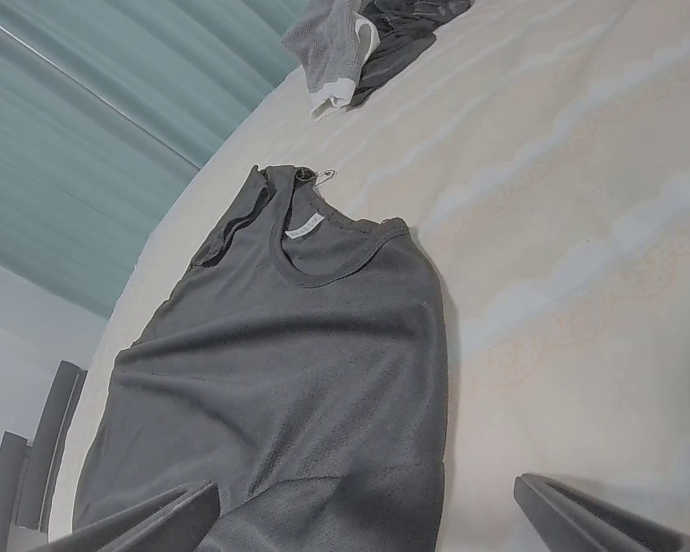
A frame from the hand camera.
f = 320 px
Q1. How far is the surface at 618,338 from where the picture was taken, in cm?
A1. 8.2 cm

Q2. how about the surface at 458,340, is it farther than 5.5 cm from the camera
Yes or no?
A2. Yes

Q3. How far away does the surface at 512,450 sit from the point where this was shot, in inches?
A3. 3.4 in

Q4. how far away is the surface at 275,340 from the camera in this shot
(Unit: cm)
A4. 21.1 cm

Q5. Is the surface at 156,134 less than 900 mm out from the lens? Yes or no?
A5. No

